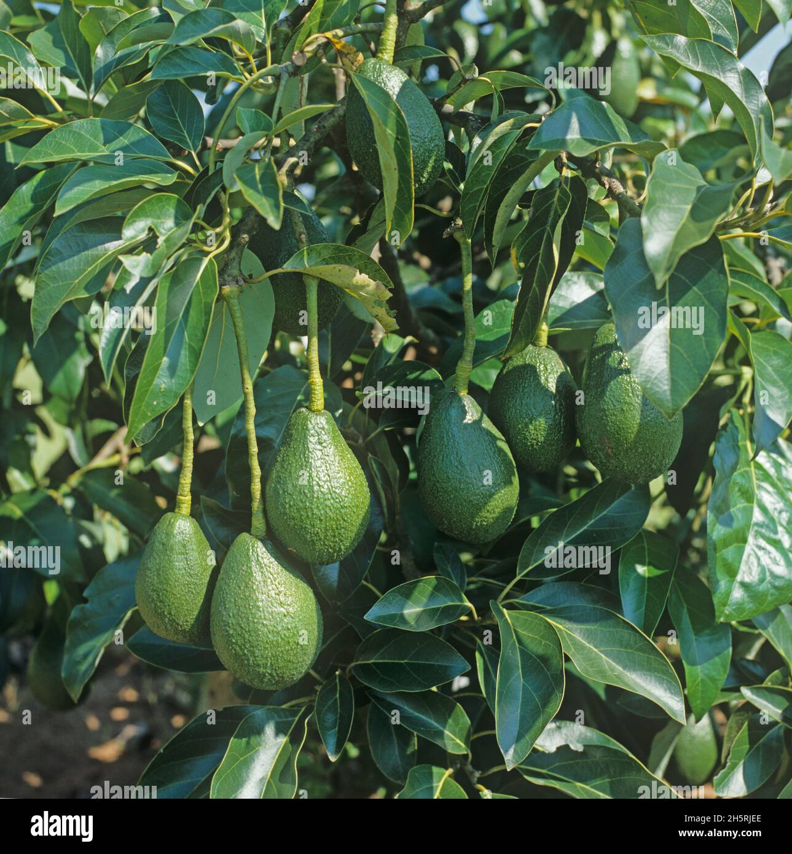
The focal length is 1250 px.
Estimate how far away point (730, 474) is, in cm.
97.1
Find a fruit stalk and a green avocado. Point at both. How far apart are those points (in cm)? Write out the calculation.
Fruit stalk: at (247, 410), depth ≈ 80.9 cm
Green avocado: at (622, 417), depth ≈ 83.3 cm
Difference in the image plane ≈ 24.6 cm
Depth difference = 83.3 − 80.9 = 2.4 cm
Distance = √(difference in the image plane² + depth difference²) = √(24.6² + 2.4²) = 24.7 cm
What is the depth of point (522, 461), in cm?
89.3
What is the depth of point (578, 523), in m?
0.965
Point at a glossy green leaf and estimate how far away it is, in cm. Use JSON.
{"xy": [668, 316], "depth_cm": 74.4}
